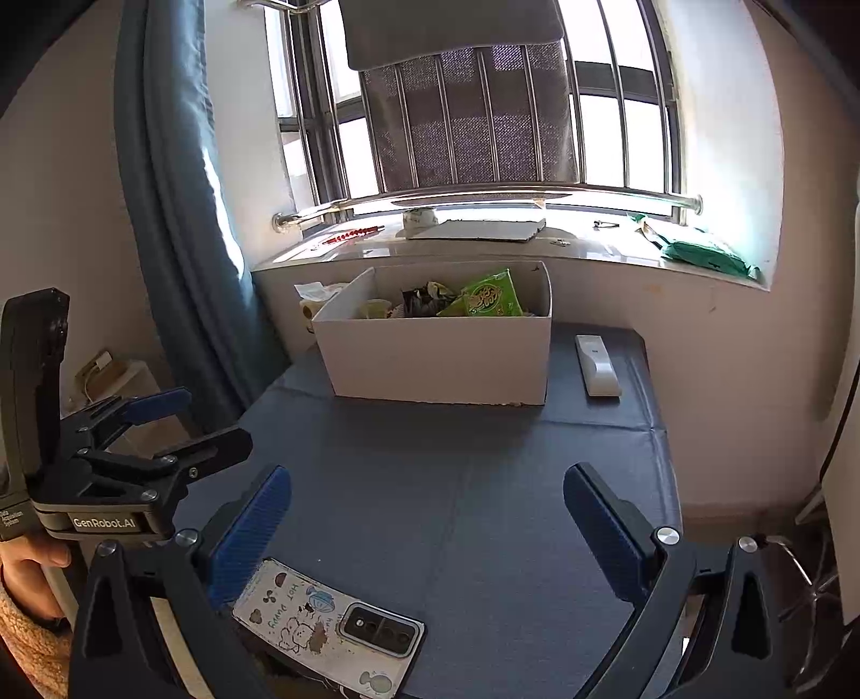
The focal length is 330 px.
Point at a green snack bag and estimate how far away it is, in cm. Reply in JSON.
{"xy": [488, 297], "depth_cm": 41.8}
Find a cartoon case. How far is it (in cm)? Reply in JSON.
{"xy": [285, 607], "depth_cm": 20.8}
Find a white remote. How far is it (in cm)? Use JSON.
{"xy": [601, 382], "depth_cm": 37.4}
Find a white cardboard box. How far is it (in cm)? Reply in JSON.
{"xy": [422, 360], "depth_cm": 38.7}
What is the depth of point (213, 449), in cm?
13.0
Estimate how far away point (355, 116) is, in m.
0.873
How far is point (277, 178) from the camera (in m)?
0.822
